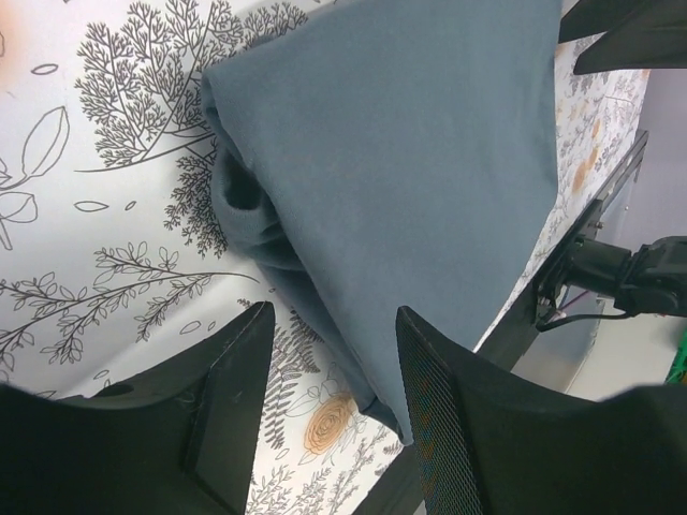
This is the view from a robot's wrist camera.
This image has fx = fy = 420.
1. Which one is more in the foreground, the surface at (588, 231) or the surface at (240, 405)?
The surface at (240, 405).
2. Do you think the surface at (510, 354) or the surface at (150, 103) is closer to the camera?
The surface at (150, 103).
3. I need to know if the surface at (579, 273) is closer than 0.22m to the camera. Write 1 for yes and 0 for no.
0
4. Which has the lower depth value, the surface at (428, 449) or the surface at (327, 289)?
The surface at (428, 449).
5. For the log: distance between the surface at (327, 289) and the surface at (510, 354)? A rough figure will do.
0.40m.
